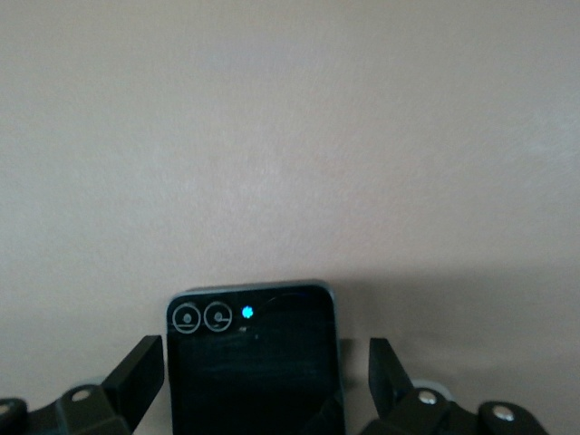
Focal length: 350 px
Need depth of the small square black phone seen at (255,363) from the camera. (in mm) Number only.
140
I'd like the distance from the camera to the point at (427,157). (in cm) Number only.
15.9
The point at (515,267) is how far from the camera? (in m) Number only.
0.153
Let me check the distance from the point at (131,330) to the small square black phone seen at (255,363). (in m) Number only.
0.065
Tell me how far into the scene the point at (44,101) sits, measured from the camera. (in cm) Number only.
17.4
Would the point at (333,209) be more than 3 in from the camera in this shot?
yes
